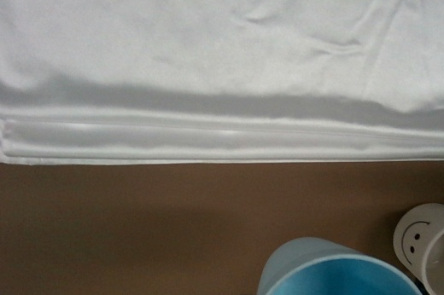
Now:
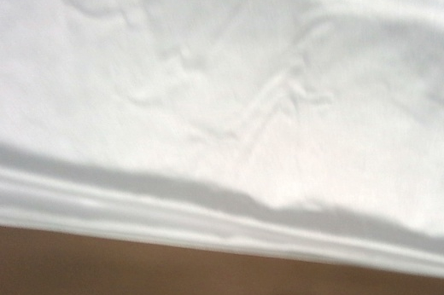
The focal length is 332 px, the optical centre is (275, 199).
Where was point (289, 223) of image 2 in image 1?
[419, 126]
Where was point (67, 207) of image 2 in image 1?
[210, 139]
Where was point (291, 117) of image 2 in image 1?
[415, 10]
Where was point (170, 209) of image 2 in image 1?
[304, 127]
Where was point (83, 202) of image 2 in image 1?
[223, 132]
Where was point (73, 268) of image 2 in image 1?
[223, 195]
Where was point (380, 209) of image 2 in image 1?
out of view
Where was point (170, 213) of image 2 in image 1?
[304, 131]
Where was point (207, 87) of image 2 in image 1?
out of view
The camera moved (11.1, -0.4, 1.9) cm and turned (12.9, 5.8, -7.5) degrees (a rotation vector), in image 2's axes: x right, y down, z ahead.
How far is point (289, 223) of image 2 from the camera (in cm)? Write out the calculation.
In image 1: (419, 126)
Lens distortion: small
Corrected for the turn = (419, 126) rotated by (-12.9, -5.8, 7.5) degrees = (382, 219)
Parallax in x = 382 − 289 = 93 px
Pixels from centre = 382 − 275 = 107 px
Depth = (focal length × move right − pixels from centre × move ahead) ÷ parallax = (332 × 11.1 − 107 × 1.9) ÷ 93 = (3685.2 − 203.3) ÷ 93 = 3481.9 ÷ 93 = 37.4 cm
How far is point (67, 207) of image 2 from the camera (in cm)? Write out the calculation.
In image 1: (210, 139)
Lens distortion: small
Corrected for the turn = (210, 139) rotated by (-12.9, -5.8, 7.5) degrees = (179, 204)
Parallax in x = 179 − 67 = 112 px
Pixels from centre = 179 − 275 = -96 px
Depth = (focal length × move right − pixels from centre × move ahead) ÷ parallax = (332 × 11.1 − (-96) × 1.9) ÷ 112 = (3685.2 − (-182.4)) ÷ 112 = 3867.6 ÷ 112 = 34.5 cm
